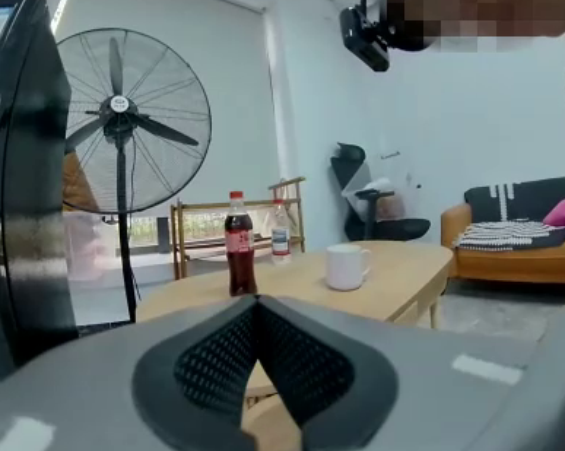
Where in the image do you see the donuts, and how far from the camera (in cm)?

I'd need a view that shows the donuts, and this one doesn't.

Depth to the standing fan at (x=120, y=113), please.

Looks like 56.6 centimeters.

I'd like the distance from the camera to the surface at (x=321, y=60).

Maybe 171.6 centimeters.

